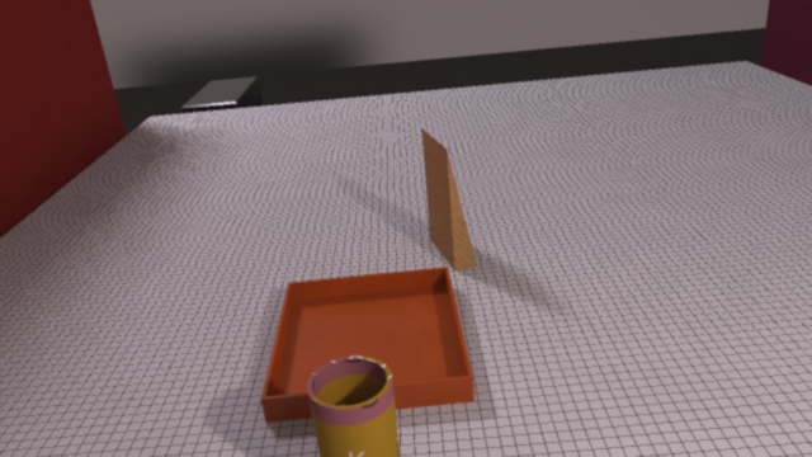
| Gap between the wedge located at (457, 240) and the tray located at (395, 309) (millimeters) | 28 |
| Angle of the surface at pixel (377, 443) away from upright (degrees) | 1 |
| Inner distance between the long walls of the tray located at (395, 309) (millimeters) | 137 |
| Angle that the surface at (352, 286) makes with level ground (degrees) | 90 |
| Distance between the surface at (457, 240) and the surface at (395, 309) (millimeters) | 93 |
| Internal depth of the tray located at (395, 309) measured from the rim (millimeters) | 17 |
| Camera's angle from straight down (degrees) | 66 |
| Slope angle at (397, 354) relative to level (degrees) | 0 |
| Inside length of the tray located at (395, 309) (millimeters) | 156 |
